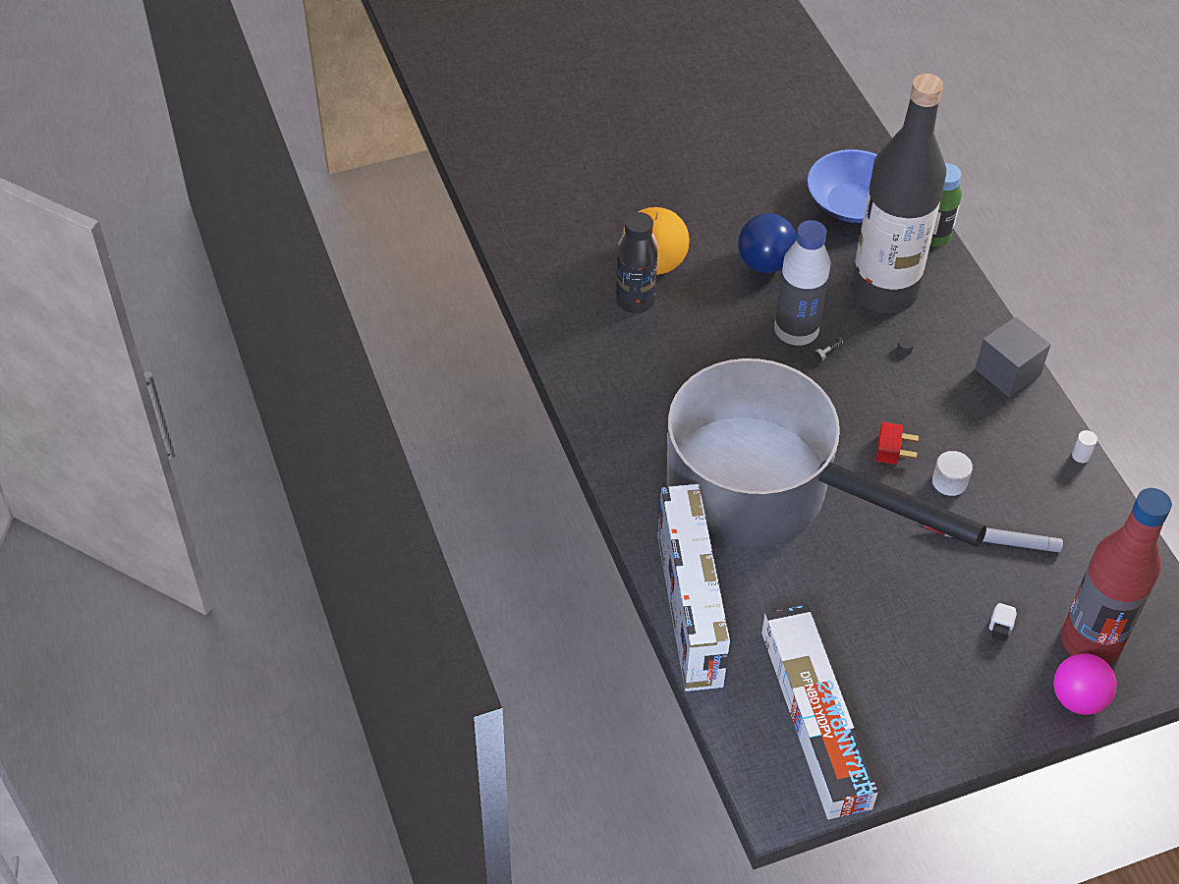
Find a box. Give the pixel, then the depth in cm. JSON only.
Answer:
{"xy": [693, 588], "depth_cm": 167.3}

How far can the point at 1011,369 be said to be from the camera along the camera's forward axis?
189.9cm

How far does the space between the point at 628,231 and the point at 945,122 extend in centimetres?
144.3

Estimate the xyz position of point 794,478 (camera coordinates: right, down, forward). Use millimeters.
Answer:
(211, 38, 1854)

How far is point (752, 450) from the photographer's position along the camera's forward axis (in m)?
1.875

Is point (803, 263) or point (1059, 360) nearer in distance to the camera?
point (803, 263)

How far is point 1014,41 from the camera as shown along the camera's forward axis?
3313mm

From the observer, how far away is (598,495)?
1843mm

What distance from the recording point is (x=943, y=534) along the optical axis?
181.9 centimetres

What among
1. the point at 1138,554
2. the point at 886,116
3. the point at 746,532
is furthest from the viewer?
the point at 886,116

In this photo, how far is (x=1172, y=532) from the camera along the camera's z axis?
8.698 feet

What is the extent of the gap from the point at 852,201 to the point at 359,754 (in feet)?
3.236

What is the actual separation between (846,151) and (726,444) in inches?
17.37

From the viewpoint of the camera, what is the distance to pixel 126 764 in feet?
7.881

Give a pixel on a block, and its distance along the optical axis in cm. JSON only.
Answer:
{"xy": [1012, 357], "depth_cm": 189.6}

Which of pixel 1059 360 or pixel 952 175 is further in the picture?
pixel 1059 360

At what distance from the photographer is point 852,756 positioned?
1624mm

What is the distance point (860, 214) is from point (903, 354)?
0.694 ft

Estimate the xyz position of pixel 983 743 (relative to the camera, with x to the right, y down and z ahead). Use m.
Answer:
(0.368, 0.281, 1.677)
